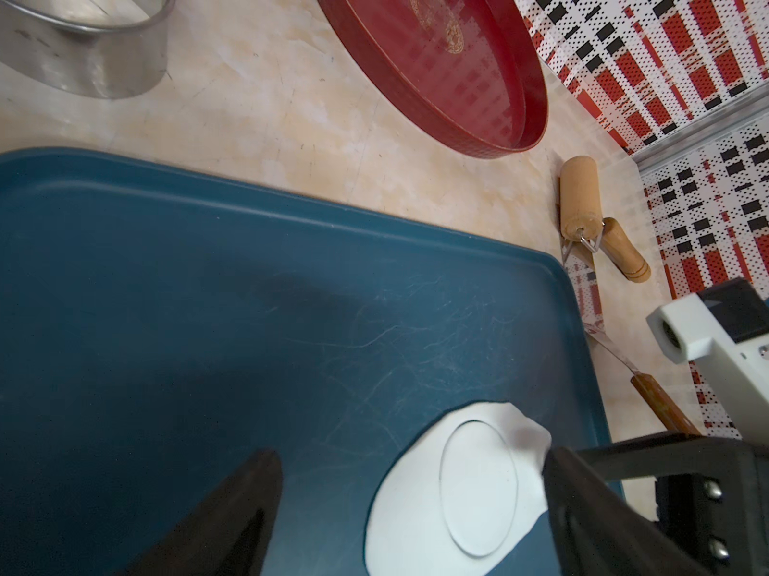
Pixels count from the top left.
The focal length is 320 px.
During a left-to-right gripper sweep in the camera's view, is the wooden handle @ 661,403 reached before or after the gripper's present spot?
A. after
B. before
A. after
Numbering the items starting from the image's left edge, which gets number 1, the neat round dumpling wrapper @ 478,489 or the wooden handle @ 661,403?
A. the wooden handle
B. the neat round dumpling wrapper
B. the neat round dumpling wrapper
